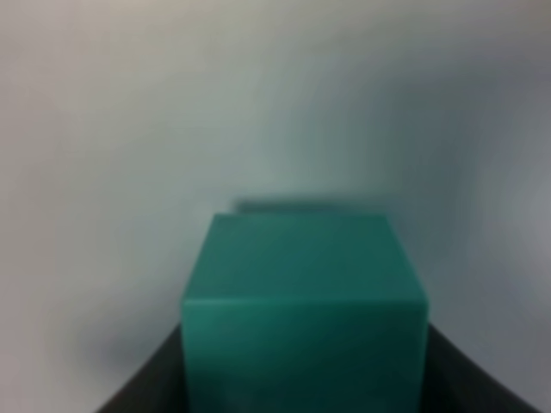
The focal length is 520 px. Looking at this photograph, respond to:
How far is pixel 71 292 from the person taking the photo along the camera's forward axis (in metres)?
0.133

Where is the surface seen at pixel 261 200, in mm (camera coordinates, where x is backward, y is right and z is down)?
(-127, -4, -2)

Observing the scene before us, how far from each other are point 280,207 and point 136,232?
36 mm

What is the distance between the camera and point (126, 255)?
0.130 metres

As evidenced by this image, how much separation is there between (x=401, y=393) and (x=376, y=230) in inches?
1.36

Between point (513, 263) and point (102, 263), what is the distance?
0.340ft

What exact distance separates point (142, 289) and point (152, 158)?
35 mm

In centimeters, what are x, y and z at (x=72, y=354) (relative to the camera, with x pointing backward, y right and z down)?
(-14.2, -5.5, 3.9)

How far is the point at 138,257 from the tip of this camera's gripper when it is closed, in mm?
42

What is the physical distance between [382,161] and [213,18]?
5.0 cm

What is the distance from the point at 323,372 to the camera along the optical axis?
0.292 feet

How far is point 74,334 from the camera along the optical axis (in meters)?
0.138

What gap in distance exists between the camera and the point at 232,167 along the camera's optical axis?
0.123m

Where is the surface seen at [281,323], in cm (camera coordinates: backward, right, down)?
(-8.6, 0.1, 1.9)

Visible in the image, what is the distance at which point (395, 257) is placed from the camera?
10.0 centimetres

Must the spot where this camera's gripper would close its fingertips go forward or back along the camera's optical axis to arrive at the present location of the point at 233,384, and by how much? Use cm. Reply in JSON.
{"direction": "back", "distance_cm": 3.1}

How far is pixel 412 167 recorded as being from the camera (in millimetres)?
126

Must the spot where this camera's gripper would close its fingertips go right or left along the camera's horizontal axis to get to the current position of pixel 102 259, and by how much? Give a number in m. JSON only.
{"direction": "left", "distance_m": 0.046}

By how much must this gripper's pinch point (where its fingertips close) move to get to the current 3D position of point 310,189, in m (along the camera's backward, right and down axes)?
(-0.007, 0.006, -0.034)

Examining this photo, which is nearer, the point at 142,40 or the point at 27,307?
the point at 142,40

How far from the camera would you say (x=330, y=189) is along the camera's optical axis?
0.127 meters

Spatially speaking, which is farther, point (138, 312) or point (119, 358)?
point (138, 312)

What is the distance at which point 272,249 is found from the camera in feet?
0.338

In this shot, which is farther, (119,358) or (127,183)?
(127,183)

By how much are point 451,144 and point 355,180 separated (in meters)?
0.024
